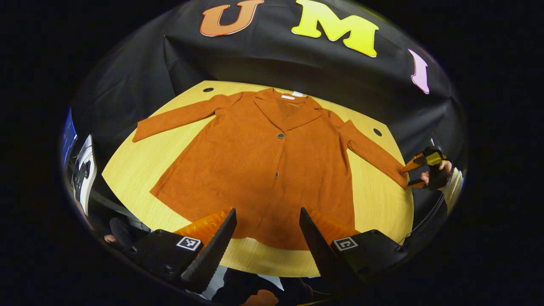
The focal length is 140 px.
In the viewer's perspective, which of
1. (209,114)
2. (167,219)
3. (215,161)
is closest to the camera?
(167,219)

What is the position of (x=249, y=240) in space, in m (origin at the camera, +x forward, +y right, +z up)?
(0.198, -0.038, -0.174)

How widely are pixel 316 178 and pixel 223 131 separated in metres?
0.281

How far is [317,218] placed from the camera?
11.6 centimetres

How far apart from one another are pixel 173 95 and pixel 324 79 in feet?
2.861

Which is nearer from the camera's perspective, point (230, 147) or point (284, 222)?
point (284, 222)

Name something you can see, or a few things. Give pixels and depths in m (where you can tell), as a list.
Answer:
- wooden table [131,165]
- rust-orange jacket [272,161]: 0.312 m
- black cloth wall [263,63]: 0.457 m

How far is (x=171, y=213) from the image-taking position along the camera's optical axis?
0.201 m

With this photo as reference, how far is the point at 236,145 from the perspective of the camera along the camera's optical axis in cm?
33.4

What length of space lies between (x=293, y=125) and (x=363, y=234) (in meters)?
0.383

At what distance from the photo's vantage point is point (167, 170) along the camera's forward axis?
25.7cm

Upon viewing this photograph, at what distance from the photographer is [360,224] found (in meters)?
0.226

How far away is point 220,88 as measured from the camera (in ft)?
1.846

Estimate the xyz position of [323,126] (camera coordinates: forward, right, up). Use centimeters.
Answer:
(42.5, 17.9, 11.1)

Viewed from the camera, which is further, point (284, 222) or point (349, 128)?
point (349, 128)

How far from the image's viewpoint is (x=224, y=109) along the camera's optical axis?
42.1cm

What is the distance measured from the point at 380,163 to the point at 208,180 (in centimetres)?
51.0

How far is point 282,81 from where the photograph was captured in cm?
52.5
